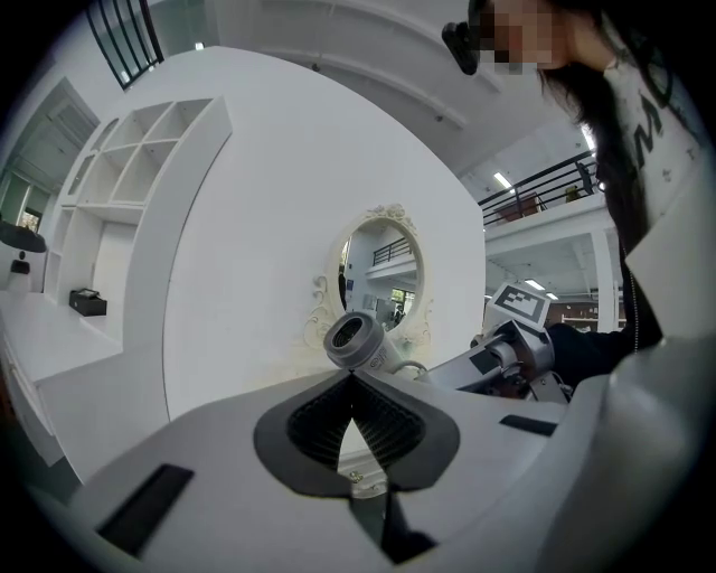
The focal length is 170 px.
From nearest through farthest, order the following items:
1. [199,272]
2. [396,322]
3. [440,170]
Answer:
[199,272]
[396,322]
[440,170]

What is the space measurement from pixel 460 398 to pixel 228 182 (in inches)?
40.01

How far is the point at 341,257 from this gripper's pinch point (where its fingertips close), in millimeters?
630

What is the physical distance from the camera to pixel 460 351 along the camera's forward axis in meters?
0.954

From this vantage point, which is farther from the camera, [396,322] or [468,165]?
[468,165]

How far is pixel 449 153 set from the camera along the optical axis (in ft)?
11.198

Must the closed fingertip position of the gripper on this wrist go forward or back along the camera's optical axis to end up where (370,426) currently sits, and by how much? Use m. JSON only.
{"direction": "back", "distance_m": 0.027}

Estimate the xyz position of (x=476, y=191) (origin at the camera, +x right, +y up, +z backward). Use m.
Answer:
(3.800, 2.963, -4.266)

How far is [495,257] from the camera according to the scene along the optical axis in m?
2.935

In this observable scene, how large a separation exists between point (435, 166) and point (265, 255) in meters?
1.301

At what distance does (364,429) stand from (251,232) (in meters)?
0.793

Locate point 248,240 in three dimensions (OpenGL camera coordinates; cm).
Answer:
(-46.0, 19.6, -64.4)

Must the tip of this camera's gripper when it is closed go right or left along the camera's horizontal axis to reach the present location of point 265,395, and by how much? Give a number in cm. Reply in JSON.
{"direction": "left", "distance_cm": 5.2}

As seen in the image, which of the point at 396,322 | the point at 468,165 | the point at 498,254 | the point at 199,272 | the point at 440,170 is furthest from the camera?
the point at 468,165

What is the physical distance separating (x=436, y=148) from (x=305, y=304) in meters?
5.137

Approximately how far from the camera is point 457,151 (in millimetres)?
3262

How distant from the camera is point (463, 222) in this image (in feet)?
3.499

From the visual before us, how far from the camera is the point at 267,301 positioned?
65.9cm

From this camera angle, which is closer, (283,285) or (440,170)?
(283,285)

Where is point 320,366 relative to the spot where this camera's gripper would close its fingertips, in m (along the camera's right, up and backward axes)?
(-0.145, -0.264, -0.504)

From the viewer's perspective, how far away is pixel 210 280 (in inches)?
23.04

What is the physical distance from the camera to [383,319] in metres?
0.816

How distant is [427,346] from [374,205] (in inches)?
31.35

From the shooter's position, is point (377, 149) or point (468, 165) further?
point (468, 165)

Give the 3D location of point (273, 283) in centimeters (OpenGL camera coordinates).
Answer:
(-34.6, 0.7, -66.9)

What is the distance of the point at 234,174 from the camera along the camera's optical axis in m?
0.627

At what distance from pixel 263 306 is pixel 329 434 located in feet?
2.242
